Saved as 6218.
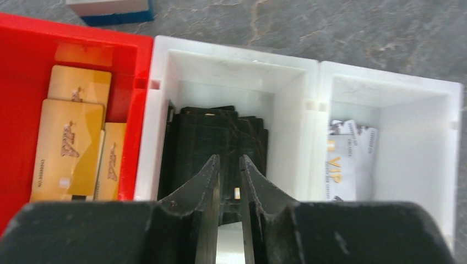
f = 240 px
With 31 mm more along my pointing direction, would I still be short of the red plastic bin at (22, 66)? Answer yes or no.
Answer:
yes
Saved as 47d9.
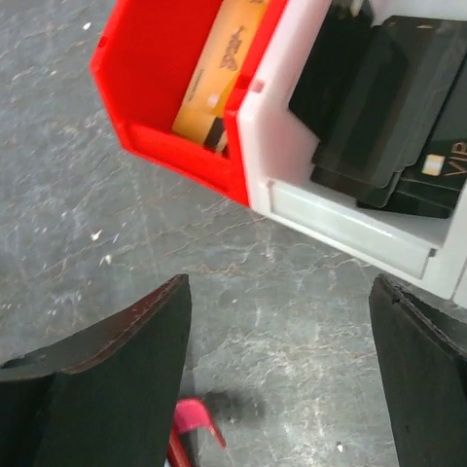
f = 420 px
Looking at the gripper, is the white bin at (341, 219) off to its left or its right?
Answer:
right
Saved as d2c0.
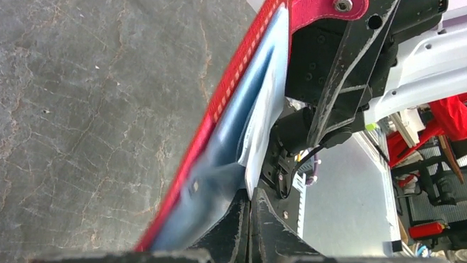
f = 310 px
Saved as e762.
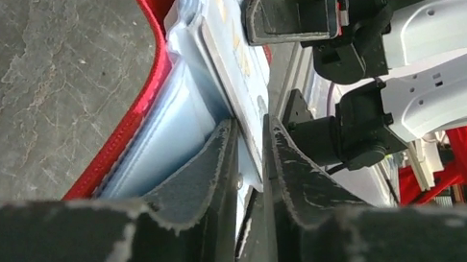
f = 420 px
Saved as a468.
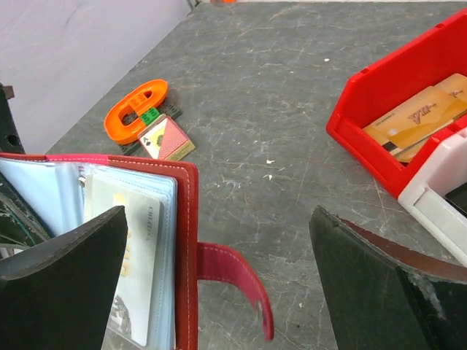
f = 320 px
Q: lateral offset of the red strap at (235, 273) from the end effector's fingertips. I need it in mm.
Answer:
right 8 mm
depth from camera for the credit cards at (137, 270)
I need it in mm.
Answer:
163 mm
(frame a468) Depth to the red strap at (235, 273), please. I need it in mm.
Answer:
150 mm
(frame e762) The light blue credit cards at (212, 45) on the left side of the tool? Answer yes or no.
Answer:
yes
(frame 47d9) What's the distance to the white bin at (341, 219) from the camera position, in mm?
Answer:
212 mm
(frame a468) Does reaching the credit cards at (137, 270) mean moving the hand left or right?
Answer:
left
